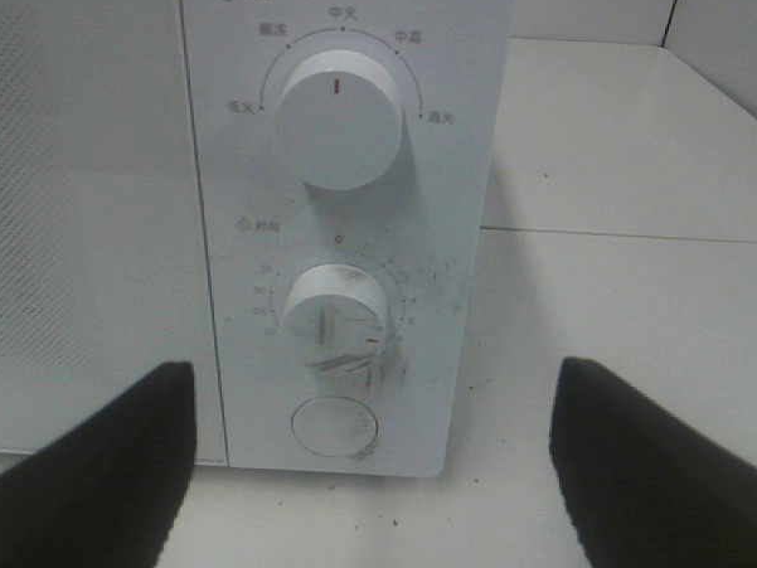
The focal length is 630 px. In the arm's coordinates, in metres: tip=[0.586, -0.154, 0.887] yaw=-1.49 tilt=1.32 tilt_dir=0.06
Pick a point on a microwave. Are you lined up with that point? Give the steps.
Microwave: pixel (231, 158)
Going straight down, the gripper lands: below the picture
Gap right in the picture ≈ -0.044 m
Gap up in the picture ≈ 0.099 m
Picture right, in the arm's axes = (cos(yaw), sin(yaw)) = (cos(-1.49), sin(-1.49)) = (0.081, -0.997)
Picture up, in the arm's axes = (-sin(yaw), cos(yaw)) = (0.997, 0.081)
Move = gap right × picture right + gap up × picture up = -0.044 × (0.081, -0.997) + 0.099 × (0.997, 0.081) = (0.095, 0.052) m
Goal = tip + move = (0.586, -0.154) + (0.095, 0.052) = (0.681, -0.102) m
Length of the move = √(0.095² + 0.052²) = 0.108 m
Lined up (within 0.02 m)? 0.108 ≥ 0.02, so no
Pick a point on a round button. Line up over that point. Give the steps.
Round button: pixel (334, 426)
Going straight down, the gripper lands: below the picture
Gap right in the picture ≈ -0.008 m
Gap up in the picture ≈ 0.089 m
Picture right, in the arm's axes = (cos(yaw), sin(yaw)) = (cos(-1.49), sin(-1.49)) = (0.081, -0.997)
Picture up, in the arm's axes = (-sin(yaw), cos(yaw)) = (0.997, 0.081)
Move = gap right × picture right + gap up × picture up = -0.008 × (0.081, -0.997) + 0.089 × (0.997, 0.081) = (0.088, 0.015) m
Goal = tip + move = (0.586, -0.154) + (0.088, 0.015) = (0.674, -0.139) m
Length of the move = √(0.088² + 0.015²) = 0.089 m
Lined up before moving (within 0.02 m)? 0.089 ≥ 0.02, so no
